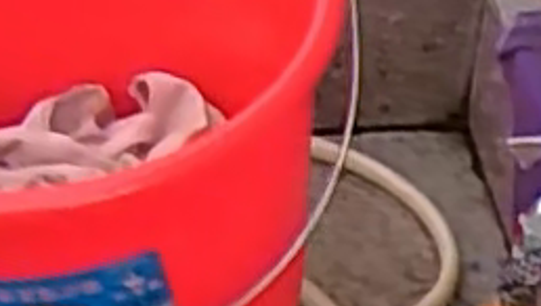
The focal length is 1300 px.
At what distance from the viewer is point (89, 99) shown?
966 mm

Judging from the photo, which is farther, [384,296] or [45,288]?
[384,296]

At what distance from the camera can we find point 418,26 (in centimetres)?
114.5

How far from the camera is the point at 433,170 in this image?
116.6cm

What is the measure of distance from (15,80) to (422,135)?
1.341ft

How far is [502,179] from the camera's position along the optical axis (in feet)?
3.66

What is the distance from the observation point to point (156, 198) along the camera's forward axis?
0.66 m

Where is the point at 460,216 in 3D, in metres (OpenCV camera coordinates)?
(0.166, 0.056, 1.128)

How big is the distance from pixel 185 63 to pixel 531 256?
337mm

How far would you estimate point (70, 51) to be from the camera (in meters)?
0.95

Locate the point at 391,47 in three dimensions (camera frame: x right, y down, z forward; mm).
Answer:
(108, -95, 1163)

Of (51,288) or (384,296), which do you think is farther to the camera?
(384,296)

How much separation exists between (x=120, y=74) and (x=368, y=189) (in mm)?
274

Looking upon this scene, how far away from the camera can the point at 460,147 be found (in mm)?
1180

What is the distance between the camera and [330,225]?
1.10 metres

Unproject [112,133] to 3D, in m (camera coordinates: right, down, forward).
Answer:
(-0.115, -0.014, 0.953)

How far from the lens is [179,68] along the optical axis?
968mm

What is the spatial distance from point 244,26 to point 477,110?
0.29 m

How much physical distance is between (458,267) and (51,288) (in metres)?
0.43

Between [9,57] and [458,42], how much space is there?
0.41m
